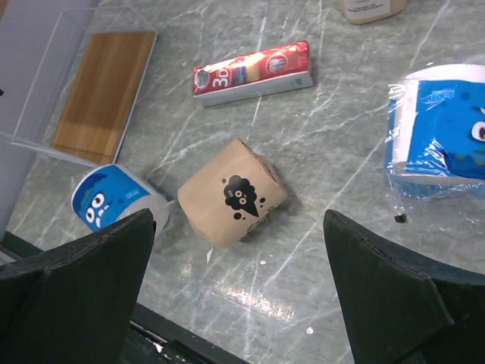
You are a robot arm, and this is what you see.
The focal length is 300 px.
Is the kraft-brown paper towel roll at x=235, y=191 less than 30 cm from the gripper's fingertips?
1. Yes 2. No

1

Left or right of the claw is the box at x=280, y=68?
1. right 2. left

1

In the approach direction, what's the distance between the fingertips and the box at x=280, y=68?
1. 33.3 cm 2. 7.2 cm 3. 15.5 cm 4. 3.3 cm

1

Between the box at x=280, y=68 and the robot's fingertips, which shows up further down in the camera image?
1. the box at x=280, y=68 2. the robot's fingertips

2

